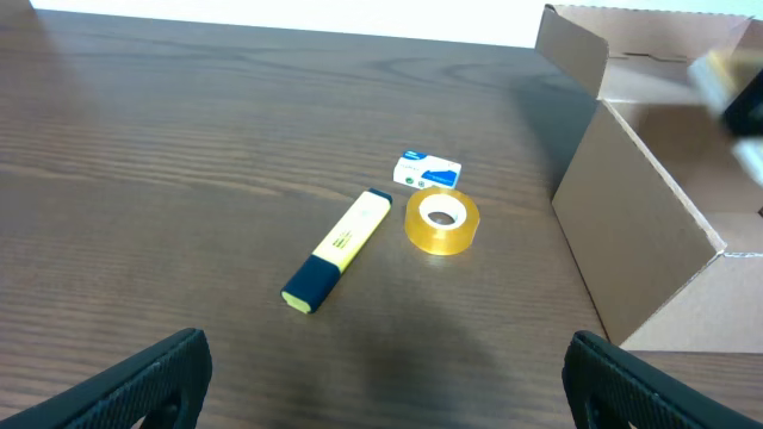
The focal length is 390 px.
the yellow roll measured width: 0.054 m
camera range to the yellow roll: 0.281 m
